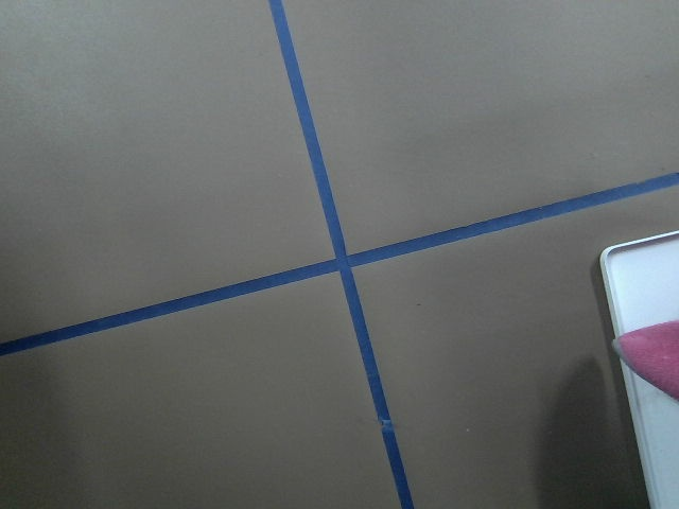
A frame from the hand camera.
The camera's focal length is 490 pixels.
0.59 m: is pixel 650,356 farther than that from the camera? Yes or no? No.
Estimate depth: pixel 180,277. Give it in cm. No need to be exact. 39
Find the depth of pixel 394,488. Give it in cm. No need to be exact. 40
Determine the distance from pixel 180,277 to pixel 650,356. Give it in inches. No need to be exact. 13
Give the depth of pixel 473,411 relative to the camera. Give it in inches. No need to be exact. 15
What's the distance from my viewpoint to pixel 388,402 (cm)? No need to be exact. 39
